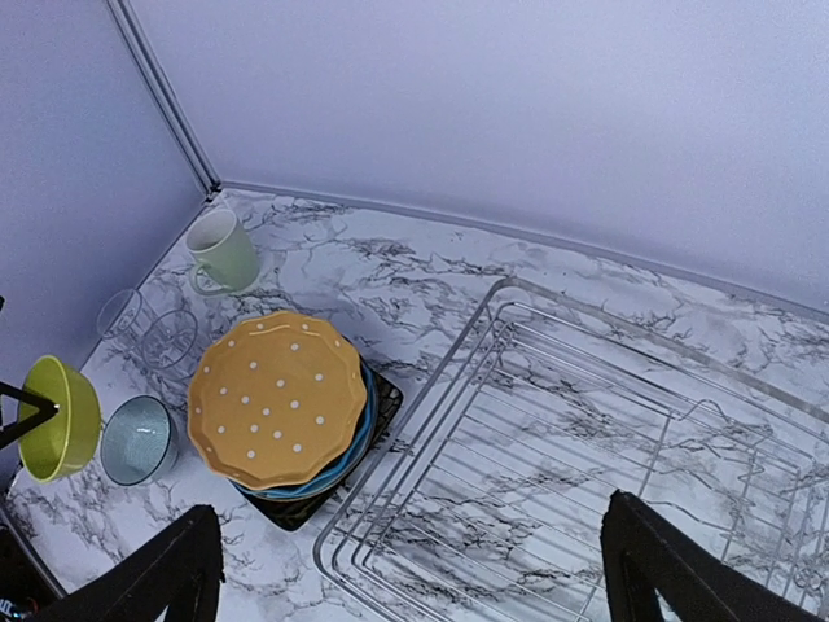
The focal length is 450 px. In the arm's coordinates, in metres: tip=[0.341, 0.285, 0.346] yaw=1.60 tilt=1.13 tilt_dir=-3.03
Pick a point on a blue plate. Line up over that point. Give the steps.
Blue plate: pixel (283, 493)
Spot straight below the gripper: (465, 582)
Gap right in the picture ≈ -0.164 m
Gap up in the picture ≈ 0.082 m
Picture right, in the arm's axes = (cos(yaw), sin(yaw)) = (cos(1.60), sin(1.60)) = (-0.029, 1.000)
Picture up, in the arm's axes = (-sin(yaw), cos(yaw)) = (-1.000, -0.029)
Move = gap right × picture right + gap up × picture up = -0.164 × (-0.029, 1.000) + 0.082 × (-1.000, -0.029) = (-0.077, -0.166) m
Goal = tip + move = (0.341, 0.285) + (-0.077, -0.166) = (0.264, 0.119) m
Length of the move = √((-0.077)² + (-0.166)²) = 0.183 m
Lined up already (within 0.02 m)? 0.183 ≥ 0.02, so no
